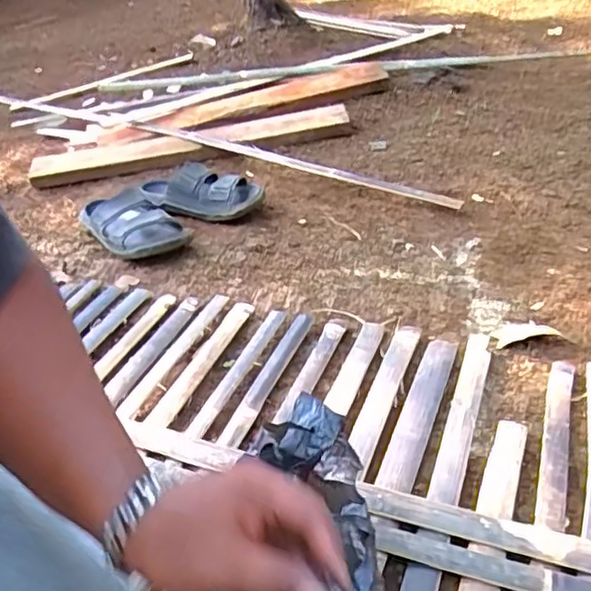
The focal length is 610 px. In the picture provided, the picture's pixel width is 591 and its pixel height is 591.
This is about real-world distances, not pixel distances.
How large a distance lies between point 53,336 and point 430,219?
2.688 ft

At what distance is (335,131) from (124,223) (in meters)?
0.561

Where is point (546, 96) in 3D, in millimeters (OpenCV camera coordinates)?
(603, -478, 1459)

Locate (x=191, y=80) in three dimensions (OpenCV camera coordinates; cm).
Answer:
(-29.6, -61.3, 173.0)

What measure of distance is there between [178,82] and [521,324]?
126.5cm

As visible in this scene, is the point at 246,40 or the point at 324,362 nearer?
the point at 324,362

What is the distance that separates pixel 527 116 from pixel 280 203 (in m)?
0.612

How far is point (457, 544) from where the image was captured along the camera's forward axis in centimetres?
53.4

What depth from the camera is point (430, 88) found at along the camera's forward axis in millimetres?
1594

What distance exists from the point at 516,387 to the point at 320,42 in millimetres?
1437

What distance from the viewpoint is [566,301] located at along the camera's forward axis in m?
0.829

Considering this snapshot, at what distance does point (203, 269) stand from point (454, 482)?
0.562 meters

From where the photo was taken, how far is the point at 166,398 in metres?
0.738

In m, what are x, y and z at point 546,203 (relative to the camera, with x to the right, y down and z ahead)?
(0.436, -0.161, 1.057)

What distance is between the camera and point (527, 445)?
0.640 m

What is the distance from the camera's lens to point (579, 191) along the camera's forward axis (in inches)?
42.52

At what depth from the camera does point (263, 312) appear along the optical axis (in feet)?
2.870

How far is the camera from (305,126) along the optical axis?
4.626 feet

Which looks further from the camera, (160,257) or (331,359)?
(160,257)

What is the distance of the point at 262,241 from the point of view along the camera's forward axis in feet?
3.474

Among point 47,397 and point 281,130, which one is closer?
point 47,397

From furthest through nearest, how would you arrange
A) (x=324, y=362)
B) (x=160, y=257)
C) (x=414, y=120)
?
(x=414, y=120) → (x=160, y=257) → (x=324, y=362)

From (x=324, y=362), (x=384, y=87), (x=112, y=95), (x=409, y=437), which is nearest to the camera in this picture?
(x=409, y=437)
